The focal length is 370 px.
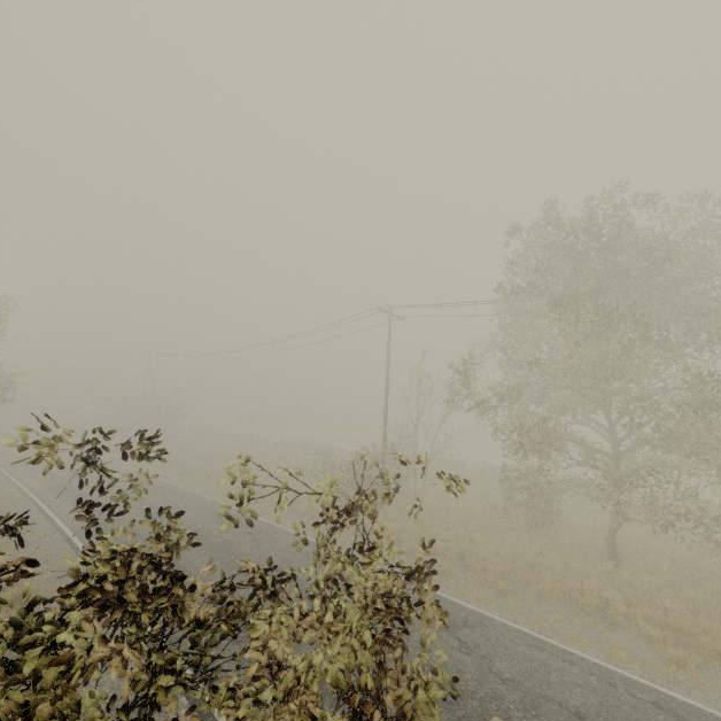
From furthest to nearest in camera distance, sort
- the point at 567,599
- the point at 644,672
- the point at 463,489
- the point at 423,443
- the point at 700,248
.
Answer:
the point at 423,443, the point at 700,248, the point at 567,599, the point at 644,672, the point at 463,489

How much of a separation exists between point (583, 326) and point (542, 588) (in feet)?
29.4

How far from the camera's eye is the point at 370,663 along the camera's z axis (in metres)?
3.79

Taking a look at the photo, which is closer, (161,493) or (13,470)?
(161,493)

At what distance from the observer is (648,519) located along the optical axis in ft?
37.4

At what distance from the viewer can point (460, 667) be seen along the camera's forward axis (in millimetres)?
8669

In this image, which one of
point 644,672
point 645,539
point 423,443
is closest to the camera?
point 644,672

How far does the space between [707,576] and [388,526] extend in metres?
12.2

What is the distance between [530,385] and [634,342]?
4.53 m

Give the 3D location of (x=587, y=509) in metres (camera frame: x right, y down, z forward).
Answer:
(13.35, 8.80, 21.61)

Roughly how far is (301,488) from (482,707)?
65.8ft

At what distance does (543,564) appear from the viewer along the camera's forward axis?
14464mm

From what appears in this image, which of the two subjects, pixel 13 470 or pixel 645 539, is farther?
pixel 13 470

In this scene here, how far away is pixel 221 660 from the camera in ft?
29.0

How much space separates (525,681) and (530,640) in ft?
5.94

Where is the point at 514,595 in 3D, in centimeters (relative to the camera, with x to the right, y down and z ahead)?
(526, 801, 1250)

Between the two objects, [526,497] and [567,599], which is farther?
[526,497]

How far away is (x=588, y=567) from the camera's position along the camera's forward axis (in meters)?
13.6

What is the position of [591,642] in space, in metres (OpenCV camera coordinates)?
(6.23, 7.61, 9.89)

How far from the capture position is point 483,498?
23.9 m

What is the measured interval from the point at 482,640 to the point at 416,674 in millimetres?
7941

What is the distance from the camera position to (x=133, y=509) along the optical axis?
2004 cm
